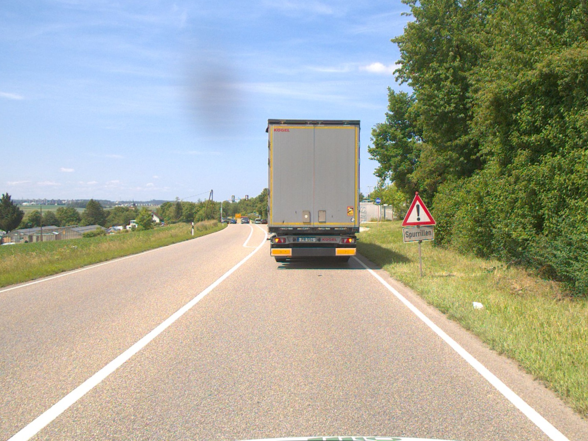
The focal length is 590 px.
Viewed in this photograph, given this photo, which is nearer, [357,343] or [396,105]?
[357,343]

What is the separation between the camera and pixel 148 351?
6682mm

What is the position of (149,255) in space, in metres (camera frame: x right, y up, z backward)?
(-5.84, -1.35, -24.23)

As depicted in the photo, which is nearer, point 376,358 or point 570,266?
point 376,358

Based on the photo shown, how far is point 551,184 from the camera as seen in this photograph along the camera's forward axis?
512 inches

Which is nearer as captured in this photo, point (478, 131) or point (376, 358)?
point (376, 358)

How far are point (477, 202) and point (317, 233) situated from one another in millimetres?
5325

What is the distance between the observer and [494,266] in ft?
48.9

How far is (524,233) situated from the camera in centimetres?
1378

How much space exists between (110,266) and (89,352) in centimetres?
1295

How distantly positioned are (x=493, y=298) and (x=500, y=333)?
2.80 meters

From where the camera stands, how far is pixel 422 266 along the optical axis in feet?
51.0

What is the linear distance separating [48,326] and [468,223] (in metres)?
12.4

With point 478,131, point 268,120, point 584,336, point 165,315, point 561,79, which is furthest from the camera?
point 478,131

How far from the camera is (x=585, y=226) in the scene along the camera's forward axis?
10732mm

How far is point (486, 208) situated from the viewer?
55.0ft

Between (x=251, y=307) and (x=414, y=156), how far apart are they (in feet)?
115

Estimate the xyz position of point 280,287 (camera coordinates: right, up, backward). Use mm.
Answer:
(-271, -1325, -12278)

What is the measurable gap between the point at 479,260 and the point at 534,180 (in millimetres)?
3634

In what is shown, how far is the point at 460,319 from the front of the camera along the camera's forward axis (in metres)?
8.56

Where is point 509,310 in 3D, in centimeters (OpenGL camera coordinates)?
(319, -127, -863)

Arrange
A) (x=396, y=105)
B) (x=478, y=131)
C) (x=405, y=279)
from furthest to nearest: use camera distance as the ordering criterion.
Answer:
(x=396, y=105), (x=478, y=131), (x=405, y=279)

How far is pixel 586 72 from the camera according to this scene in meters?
11.3
